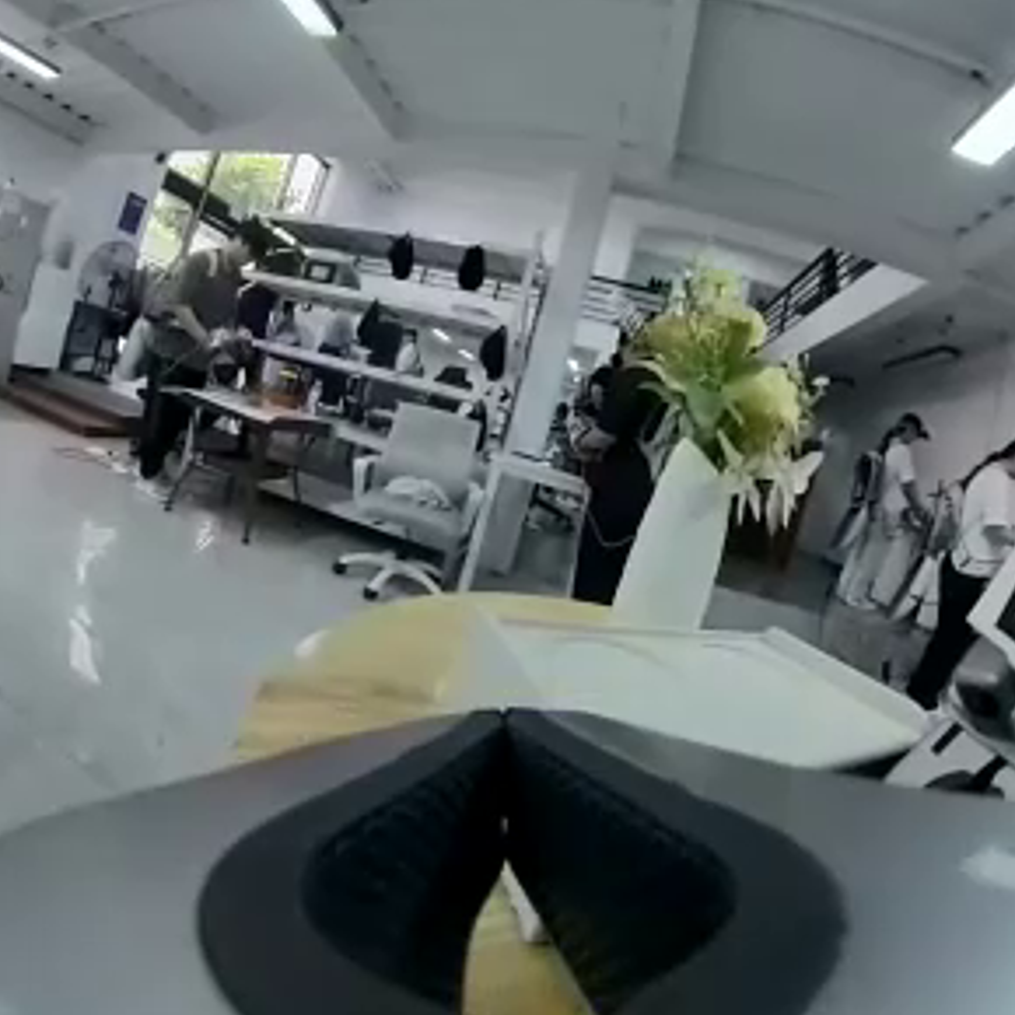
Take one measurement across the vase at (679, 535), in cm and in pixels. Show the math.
Physical size ≈ 6.9 cm
Edge pixels: (641, 526), (723, 546)
Size in pixels = sqrt((723 - 641)^2 + (546 - 526)^2) = 84 px
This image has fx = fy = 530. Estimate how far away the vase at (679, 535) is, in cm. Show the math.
Depth = focal length * physical size / size in pixels = 530 * 6.9 / 84 = 43.5 cm
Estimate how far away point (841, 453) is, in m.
4.981
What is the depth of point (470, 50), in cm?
268.7
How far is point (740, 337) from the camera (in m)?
0.380
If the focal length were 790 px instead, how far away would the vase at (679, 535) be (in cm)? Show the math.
Depth = focal length * physical size / size in pixels = 790 * 6.9 / 84 = 64.9 cm
